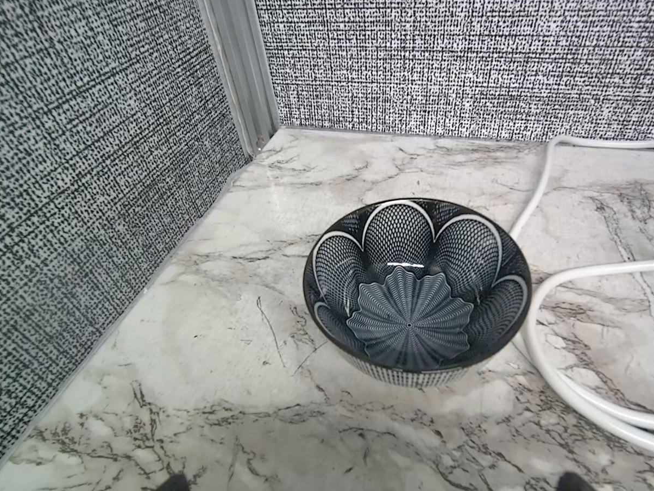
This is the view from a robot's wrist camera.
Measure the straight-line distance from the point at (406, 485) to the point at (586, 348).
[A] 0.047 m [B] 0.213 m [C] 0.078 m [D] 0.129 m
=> [D] 0.129 m
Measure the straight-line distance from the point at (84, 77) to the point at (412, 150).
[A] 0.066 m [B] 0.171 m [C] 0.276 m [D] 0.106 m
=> [C] 0.276 m
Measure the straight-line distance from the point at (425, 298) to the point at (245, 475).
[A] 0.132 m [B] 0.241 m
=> [A] 0.132 m
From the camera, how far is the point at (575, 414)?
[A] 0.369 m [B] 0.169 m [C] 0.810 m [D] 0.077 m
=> [B] 0.169 m
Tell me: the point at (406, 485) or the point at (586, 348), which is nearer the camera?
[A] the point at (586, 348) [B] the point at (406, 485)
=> [B] the point at (406, 485)
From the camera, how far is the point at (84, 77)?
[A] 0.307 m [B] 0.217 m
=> [A] 0.307 m
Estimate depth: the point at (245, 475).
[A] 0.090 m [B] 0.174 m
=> [B] 0.174 m
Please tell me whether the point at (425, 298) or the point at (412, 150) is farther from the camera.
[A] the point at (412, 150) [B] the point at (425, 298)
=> [A] the point at (412, 150)
